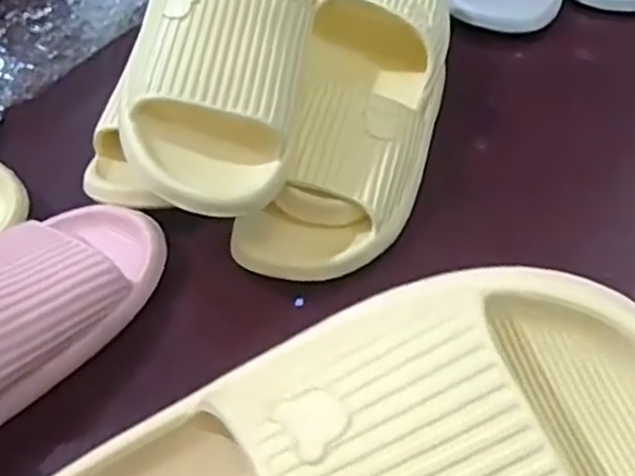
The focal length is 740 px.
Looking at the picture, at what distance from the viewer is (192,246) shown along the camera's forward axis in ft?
1.511

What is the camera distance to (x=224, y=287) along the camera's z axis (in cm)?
45.6

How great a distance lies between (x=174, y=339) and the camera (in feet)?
1.460

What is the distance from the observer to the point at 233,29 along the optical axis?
1.363 feet

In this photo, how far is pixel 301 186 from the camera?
1.454 feet

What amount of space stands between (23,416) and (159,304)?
94mm

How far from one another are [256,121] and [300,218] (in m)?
0.073

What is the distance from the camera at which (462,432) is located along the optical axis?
21.6cm

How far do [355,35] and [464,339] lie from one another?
0.362m

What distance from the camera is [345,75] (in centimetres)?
50.7

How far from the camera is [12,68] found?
591 millimetres

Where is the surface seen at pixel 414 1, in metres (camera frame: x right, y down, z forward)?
(0.068, -0.166, 0.502)

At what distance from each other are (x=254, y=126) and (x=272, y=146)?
0.015 m

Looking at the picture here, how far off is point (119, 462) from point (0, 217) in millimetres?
257

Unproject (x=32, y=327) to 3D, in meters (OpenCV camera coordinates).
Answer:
(-0.147, 0.045, 0.385)

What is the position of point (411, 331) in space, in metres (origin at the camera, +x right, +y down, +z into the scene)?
(0.030, 0.029, 0.240)

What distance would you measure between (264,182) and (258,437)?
0.713 ft

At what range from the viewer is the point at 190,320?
448 millimetres
